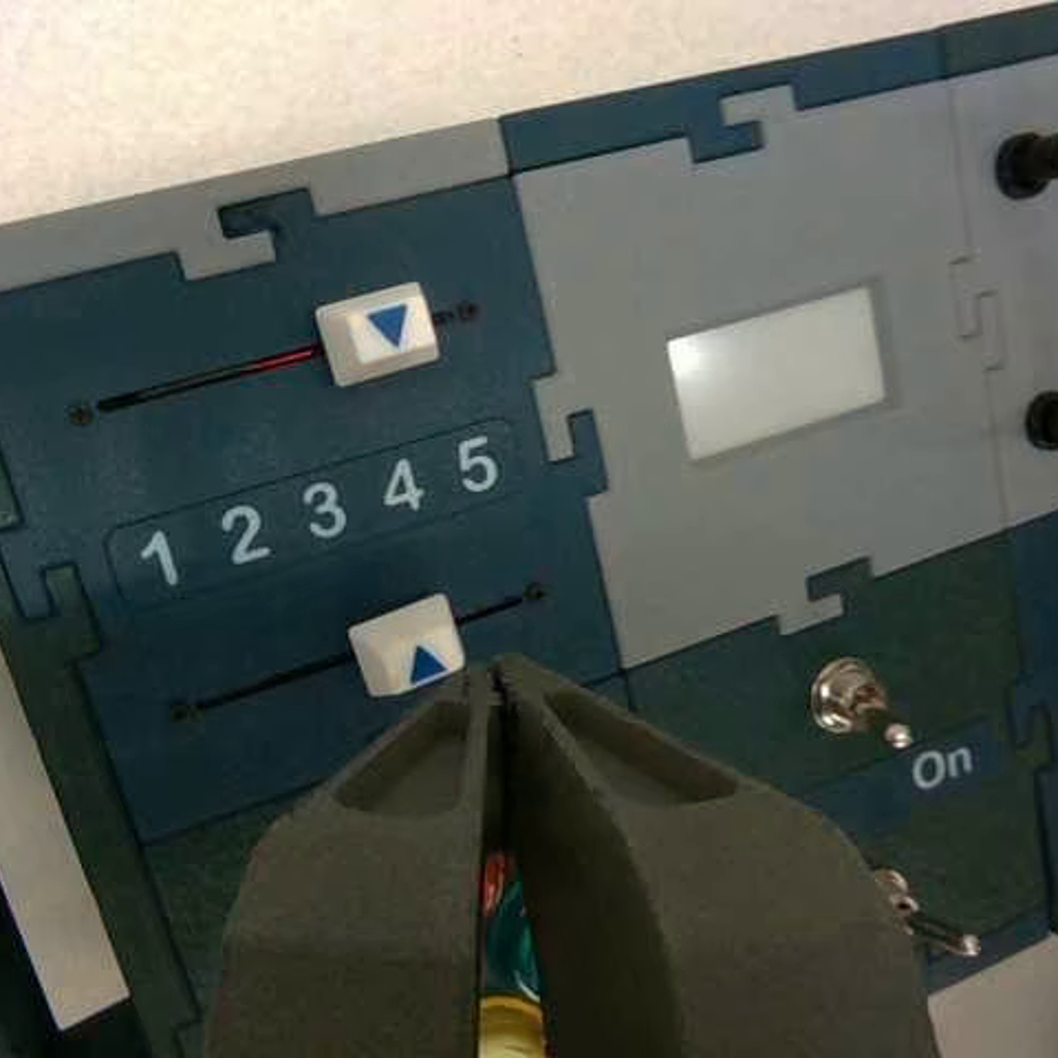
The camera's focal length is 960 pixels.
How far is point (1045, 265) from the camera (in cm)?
21.0
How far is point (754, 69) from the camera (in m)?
0.18
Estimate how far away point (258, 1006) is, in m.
0.07
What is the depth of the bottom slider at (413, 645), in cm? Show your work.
Physical size ~ 1.9 cm
Edge pixels: (359, 666), (456, 630)
Apparent size = sqrt((456 - 359)**2 + (666 - 630)**2) = 103 px
Distance = focal length * physical size / apparent size = 960 * 1.9 / 103 = 17.7 cm
